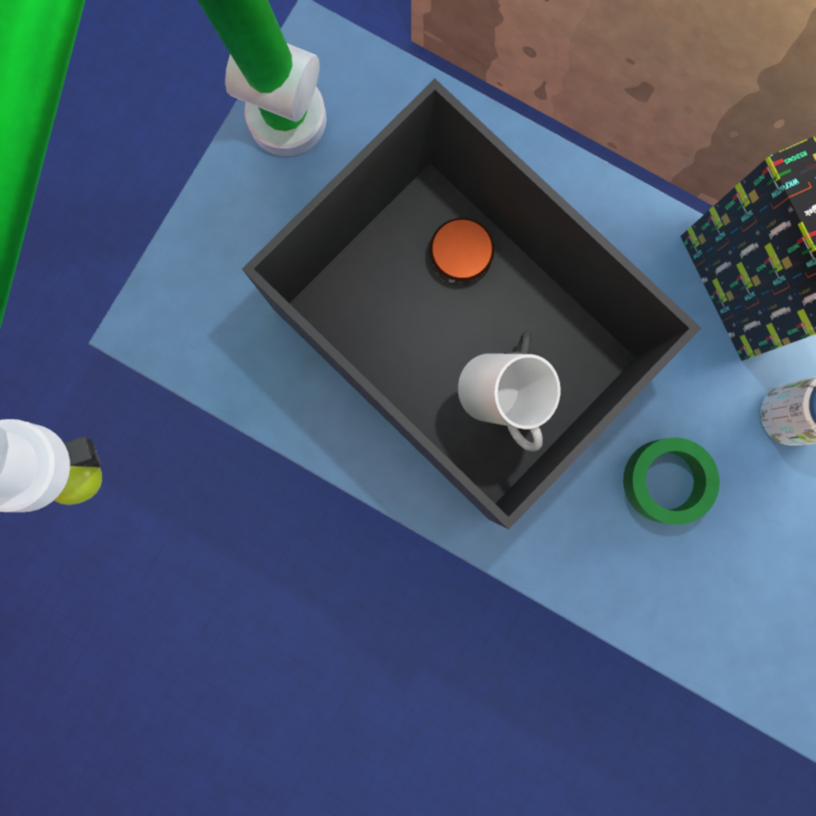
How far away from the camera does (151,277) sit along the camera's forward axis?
1135 millimetres

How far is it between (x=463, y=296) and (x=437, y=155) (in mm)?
186

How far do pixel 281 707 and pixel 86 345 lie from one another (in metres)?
0.86

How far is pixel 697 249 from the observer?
3.629ft

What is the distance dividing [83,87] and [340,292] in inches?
43.05

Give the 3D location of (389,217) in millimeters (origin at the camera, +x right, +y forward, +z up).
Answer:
(-25, 1139, 257)

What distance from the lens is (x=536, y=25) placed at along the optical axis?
5.083 feet

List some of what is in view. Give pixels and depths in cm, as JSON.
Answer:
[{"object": "can", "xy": [461, 251], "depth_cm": 109.9}, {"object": "box", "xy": [763, 253], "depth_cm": 95.1}]

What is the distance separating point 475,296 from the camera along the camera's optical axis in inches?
44.45

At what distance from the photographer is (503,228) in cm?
112.2

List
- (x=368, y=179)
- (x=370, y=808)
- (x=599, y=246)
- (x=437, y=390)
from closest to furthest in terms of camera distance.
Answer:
1. (x=599, y=246)
2. (x=368, y=179)
3. (x=437, y=390)
4. (x=370, y=808)

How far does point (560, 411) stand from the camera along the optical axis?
1.12 meters

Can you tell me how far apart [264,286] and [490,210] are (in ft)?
1.16

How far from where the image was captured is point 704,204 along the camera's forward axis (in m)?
1.82

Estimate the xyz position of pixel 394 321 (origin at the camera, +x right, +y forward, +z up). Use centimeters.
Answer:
(-1.8, 112.6, 11.6)

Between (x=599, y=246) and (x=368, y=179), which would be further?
(x=368, y=179)

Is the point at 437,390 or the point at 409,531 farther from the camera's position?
the point at 409,531

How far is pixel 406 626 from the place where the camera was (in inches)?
68.69
